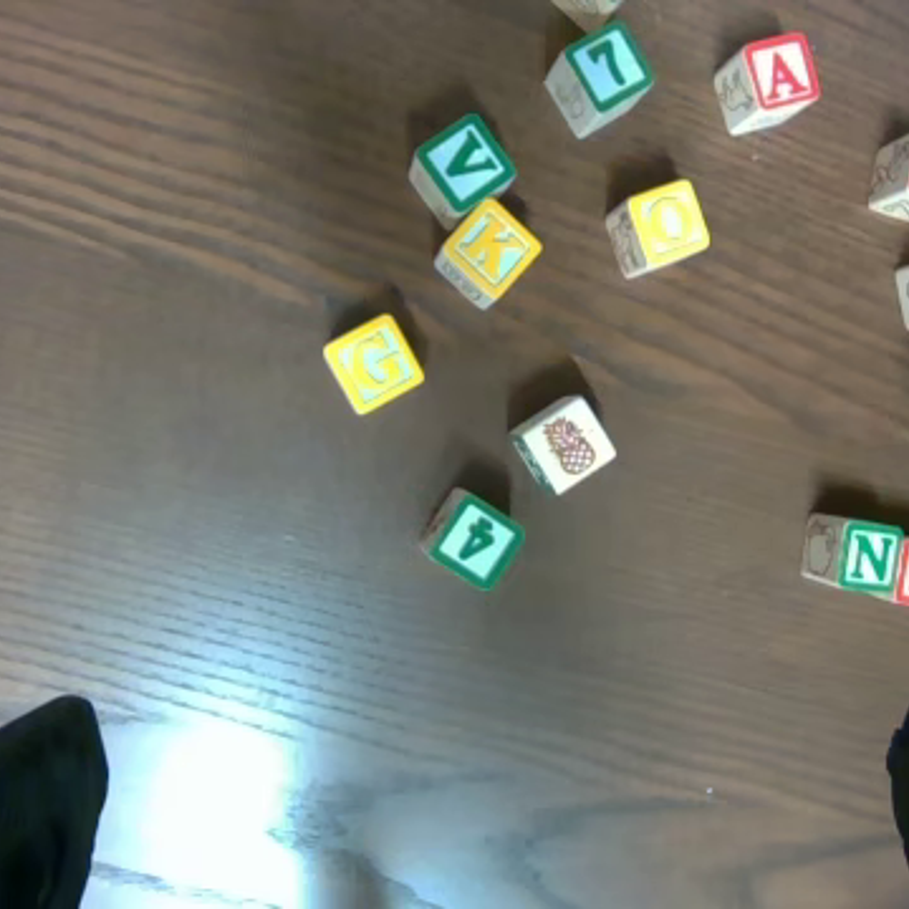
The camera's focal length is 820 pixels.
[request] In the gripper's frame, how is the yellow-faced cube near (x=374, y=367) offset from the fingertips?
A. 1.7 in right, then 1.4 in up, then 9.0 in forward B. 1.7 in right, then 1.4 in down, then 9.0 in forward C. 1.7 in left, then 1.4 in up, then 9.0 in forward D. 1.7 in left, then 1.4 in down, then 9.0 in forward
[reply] D. 1.7 in left, then 1.4 in down, then 9.0 in forward
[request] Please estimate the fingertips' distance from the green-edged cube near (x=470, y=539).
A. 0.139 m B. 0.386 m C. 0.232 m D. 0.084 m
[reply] C. 0.232 m
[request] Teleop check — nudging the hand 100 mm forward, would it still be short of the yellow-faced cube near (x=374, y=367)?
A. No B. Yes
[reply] B. Yes
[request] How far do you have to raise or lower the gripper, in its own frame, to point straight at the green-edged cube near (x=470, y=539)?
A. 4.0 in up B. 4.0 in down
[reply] B. 4.0 in down
